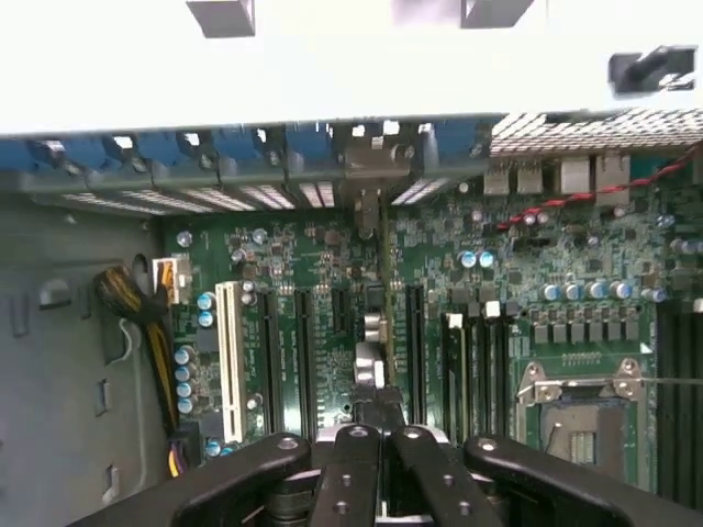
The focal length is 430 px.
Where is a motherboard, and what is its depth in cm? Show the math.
Pixel: (503, 307)
Endpoints: (193, 294), (655, 328)
Span in the image = √((655 − 193)² + (328 − 294)²) = 463 px
Actual span ≈ 26.2 cm
Depth = focal length × actual span ÷ span in the image = 430 × 26.2 ÷ 463 = 24.3 cm
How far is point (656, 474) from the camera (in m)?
0.249
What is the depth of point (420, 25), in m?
0.251
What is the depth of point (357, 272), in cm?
23.9
